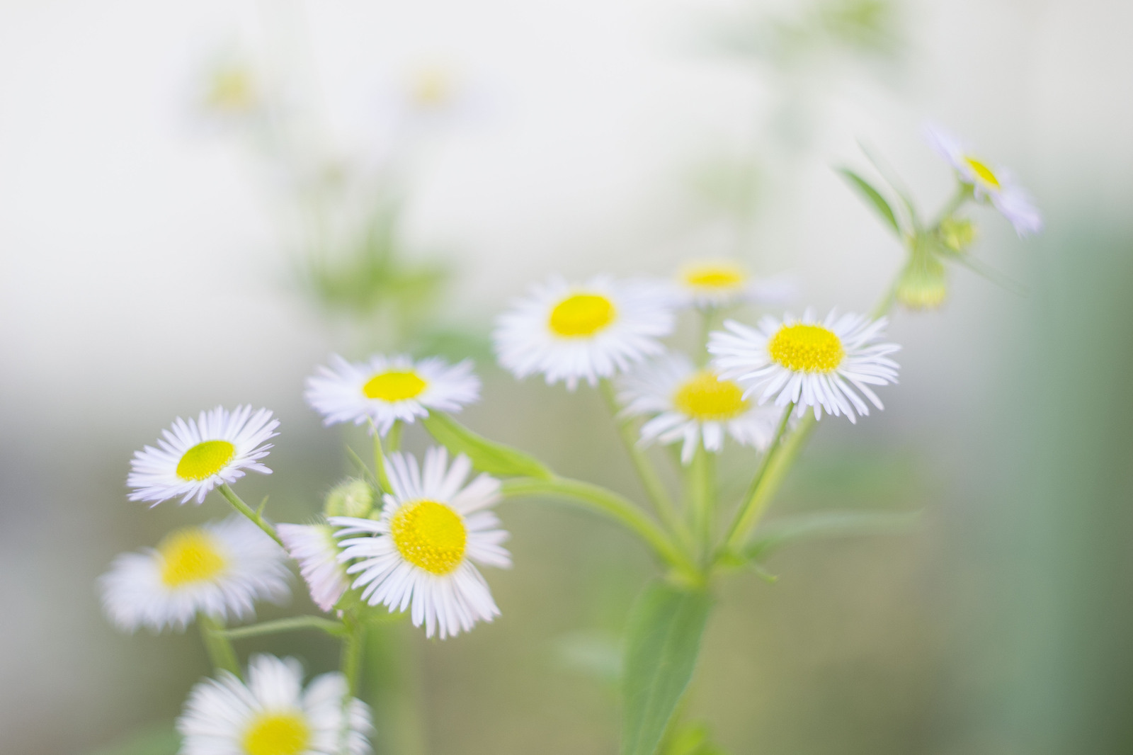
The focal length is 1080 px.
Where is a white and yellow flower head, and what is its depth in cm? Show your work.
Pixel: (808, 362)
Opposite edges: (708, 348), (896, 368)
Size in pixels = sqrt((896 - 708)^2 + (368 - 348)^2) = 189 px
Real size: about 1.9 cm
Depth = focal length * real size / size in pixels = 1080 * 1.9 / 189 = 10.9 cm
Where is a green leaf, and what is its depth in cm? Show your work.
Pixel: (826, 528)
Opposite edges: (747, 547), (919, 513)
Size in pixels = sqrt((919 - 747)^2 + (547 - 513)^2) = 175 px
Real size: about 2.0 cm
Depth = focal length * real size / size in pixels = 1080 * 2.0 / 175 = 12.3 cm
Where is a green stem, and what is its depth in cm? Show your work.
Pixel: (610, 509)
Opposite edges: (505, 479), (698, 573)
Size in pixels = sqrt((698 - 505)^2 + (573 - 479)^2) = 215 px
Real size: about 2.3 cm
Depth = focal length * real size / size in pixels = 1080 * 2.3 / 215 = 11.6 cm
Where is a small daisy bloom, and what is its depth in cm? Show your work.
Pixel: (428, 543)
Opposite edges: (426, 636), (430, 448)
Size in pixels = sqrt((430 - 426)^2 + (636 - 448)^2) = 188 px
Real size: about 1.8 cm
Depth = focal length * real size / size in pixels = 1080 * 1.8 / 188 = 10.3 cm
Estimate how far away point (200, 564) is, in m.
0.12
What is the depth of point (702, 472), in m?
0.12
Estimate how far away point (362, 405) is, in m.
0.11
